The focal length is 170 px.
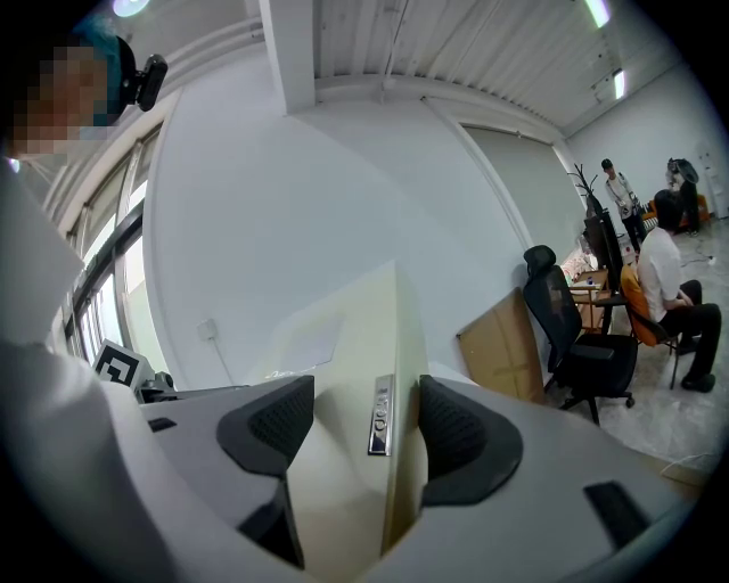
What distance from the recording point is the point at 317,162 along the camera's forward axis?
2.498 ft

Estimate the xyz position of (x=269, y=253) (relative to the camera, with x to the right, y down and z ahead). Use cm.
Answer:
(-43.0, -16.5, 68.9)

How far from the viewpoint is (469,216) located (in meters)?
0.880

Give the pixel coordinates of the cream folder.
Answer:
(341,341)

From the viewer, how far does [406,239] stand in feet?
2.600

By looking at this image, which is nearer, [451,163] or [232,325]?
[232,325]

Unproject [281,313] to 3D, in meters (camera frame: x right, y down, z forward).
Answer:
(-0.358, 0.097, 0.676)

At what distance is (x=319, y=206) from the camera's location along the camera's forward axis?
74.2 cm

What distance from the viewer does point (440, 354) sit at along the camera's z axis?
756 mm

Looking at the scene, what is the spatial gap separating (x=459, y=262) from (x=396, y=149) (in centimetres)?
76.1

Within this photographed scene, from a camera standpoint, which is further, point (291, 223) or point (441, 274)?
point (441, 274)

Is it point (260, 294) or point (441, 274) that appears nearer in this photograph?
point (260, 294)

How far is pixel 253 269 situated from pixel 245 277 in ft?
0.167

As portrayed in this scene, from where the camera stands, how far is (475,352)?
761 mm

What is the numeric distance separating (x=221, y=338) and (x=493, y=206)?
172.7cm

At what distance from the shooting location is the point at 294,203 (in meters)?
0.724

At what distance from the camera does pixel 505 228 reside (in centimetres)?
92.9

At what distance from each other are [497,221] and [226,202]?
1587 mm
